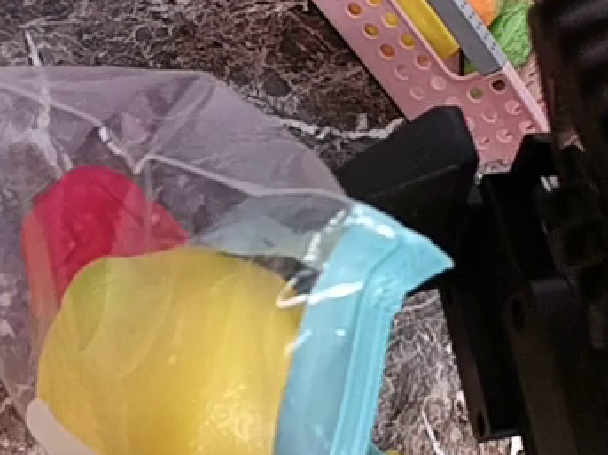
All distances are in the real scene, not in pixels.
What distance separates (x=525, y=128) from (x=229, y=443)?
262 mm

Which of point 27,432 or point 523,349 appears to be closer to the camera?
point 523,349

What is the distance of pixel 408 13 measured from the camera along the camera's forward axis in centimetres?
29.5

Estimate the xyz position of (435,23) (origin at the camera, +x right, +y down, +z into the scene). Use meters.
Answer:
(0.066, -0.103, 0.292)

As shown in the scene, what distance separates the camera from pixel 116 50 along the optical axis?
9.70 inches

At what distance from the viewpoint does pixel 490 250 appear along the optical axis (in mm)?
154

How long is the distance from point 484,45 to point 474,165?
0.166m

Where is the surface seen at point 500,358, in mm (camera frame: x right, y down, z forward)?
(53, 35, 155)

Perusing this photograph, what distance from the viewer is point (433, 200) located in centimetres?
14.3

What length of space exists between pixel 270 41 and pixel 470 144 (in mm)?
193

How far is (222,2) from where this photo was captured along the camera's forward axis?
289 mm

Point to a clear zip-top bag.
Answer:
(110, 169)

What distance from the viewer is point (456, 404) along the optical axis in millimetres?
331

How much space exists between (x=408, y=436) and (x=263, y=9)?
0.775 ft

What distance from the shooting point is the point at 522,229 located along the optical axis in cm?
14.1

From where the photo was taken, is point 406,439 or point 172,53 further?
point 406,439

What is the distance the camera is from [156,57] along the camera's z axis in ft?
0.849

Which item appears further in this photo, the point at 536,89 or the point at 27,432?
the point at 536,89
